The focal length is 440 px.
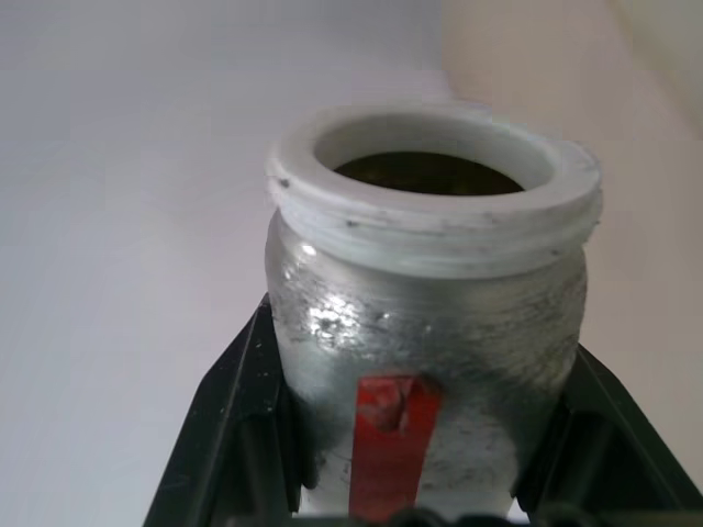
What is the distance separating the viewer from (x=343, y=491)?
0.07 meters

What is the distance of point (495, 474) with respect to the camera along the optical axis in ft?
0.21

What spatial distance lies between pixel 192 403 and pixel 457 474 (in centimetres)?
4.0

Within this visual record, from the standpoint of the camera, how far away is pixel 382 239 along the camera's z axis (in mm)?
50

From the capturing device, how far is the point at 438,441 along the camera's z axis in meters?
0.06

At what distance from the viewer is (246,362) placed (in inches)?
2.67

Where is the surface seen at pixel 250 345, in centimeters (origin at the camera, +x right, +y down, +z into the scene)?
(-1.7, 1.3, 7.1)

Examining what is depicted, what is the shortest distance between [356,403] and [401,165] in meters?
0.04

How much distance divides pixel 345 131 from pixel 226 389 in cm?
4.2

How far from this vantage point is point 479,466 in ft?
0.20

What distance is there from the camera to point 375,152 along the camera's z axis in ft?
0.22

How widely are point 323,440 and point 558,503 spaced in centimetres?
3.8

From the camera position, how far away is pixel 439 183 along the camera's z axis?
70mm

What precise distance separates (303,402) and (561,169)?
0.05m

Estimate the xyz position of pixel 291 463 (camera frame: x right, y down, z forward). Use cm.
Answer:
(-0.9, 3.1, 6.7)

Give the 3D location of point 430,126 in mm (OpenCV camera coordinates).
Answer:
(12, -21, 65)

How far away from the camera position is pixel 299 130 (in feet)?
0.20

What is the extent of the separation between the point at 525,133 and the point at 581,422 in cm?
4.3
